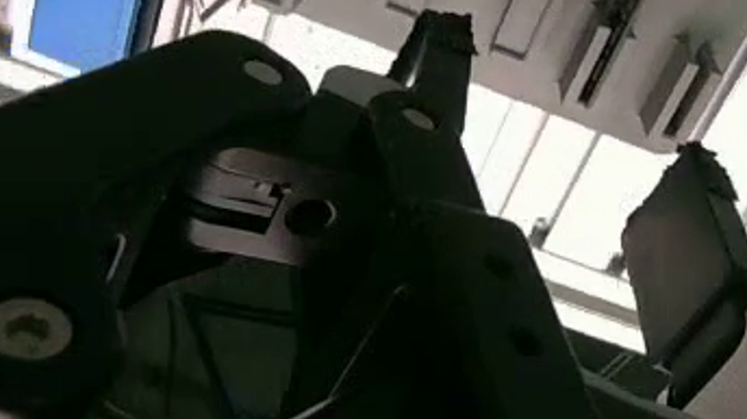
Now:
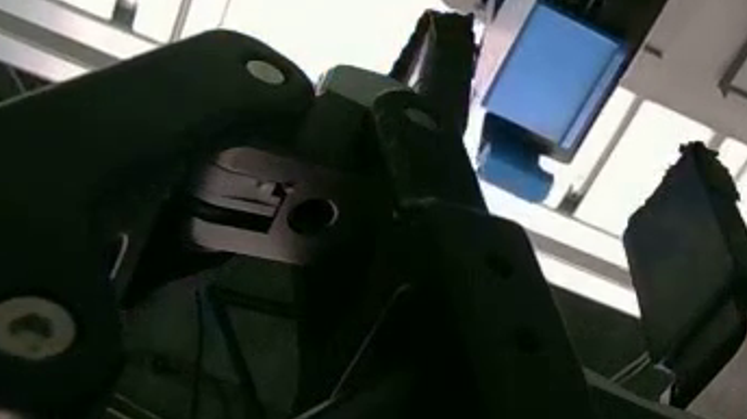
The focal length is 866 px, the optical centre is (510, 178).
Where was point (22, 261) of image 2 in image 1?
on the gripper
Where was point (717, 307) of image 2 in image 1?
on the gripper
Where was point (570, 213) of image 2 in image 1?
hidden
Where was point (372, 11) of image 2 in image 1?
out of view
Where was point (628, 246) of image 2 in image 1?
on the gripper
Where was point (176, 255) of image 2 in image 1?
on the gripper
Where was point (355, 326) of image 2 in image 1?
on the gripper
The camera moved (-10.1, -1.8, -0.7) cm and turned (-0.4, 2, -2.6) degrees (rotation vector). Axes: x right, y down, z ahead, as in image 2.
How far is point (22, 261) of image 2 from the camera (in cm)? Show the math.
Match in image 1: it moves with the camera, so can't triangulate
Depth by eye ≈ 6.6 cm
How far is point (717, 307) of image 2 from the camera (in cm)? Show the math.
Match in image 1: it moves with the camera, so can't triangulate
Depth by eye ≈ 12.4 cm
